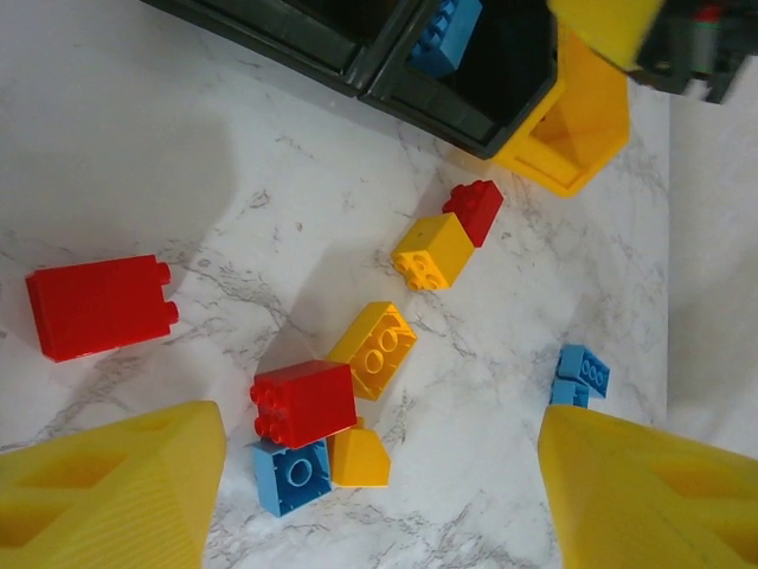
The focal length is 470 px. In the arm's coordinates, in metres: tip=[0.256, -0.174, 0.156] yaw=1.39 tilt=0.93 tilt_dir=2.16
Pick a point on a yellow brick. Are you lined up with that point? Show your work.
Yellow brick: at (432, 254)
Going straight down, the gripper lands at: (152, 368)
Gap right in the image ≈ 0.147 m
Gap up in the image ≈ 0.061 m
Image right, in the arm's axes = (cos(yaw), sin(yaw)) = (cos(1.39), sin(1.39)) = (0.180, 0.984)
Image up, in the arm's axes = (-sin(yaw), cos(yaw)) = (-0.984, 0.180)
Move = gap right * image right + gap up * image up = 0.147 * (0.180, 0.984) + 0.061 * (-0.984, 0.180) = (-0.034, 0.156) m
Goal = tip + move = (0.256, -0.174) + (-0.034, 0.156) = (0.222, -0.018) m
Length of the move = sqrt((-0.034)^2 + 0.156^2) = 0.160 m
Lined up (within 0.02 m)? 0.160 >= 0.02, so no
